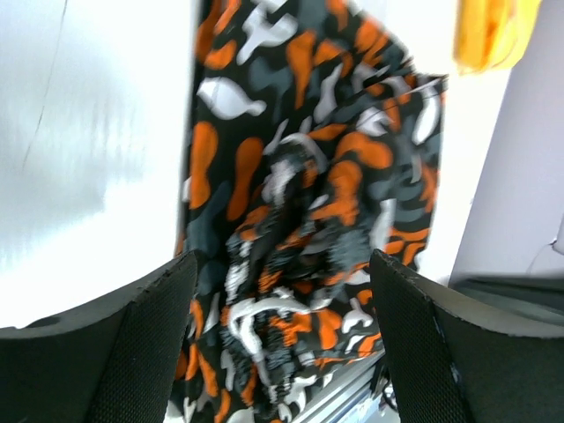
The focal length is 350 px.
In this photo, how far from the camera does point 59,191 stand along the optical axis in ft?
0.487

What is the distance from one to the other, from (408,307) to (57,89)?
6.07 inches

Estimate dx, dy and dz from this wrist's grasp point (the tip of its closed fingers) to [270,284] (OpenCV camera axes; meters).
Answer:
(-0.007, 0.026, 0.059)

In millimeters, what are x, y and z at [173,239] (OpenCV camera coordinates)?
(-64, 16, 197)

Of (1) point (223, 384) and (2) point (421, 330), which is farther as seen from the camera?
(1) point (223, 384)

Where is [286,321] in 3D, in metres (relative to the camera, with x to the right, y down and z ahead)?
(0.001, 0.075, 0.235)

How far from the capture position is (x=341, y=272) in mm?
205

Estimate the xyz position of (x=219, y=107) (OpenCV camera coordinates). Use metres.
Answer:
(-0.037, -0.059, 0.194)

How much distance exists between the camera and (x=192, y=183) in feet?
0.637

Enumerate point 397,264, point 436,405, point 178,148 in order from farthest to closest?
point 178,148 → point 397,264 → point 436,405

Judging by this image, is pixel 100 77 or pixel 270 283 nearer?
pixel 100 77

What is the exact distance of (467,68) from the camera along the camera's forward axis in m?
0.445

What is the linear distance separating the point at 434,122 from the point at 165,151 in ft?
0.718

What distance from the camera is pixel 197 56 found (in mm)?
179

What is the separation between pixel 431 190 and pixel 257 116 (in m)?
0.166

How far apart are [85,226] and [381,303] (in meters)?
0.136

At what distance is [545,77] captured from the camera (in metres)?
0.697

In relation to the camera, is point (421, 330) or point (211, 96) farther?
point (211, 96)

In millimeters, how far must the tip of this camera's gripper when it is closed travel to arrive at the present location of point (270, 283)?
64

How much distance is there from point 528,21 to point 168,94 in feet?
1.600

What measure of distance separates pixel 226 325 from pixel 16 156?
0.137 meters

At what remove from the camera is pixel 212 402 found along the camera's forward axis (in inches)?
8.51

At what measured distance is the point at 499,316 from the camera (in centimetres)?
7.7

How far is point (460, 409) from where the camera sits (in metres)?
0.074

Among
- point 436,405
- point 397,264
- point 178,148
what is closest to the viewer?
point 436,405

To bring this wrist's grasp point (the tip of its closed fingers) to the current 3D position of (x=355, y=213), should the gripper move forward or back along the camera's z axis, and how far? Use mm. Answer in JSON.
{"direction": "forward", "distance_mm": 52}

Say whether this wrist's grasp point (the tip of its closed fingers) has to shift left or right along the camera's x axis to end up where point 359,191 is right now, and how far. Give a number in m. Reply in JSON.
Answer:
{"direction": "right", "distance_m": 0.045}
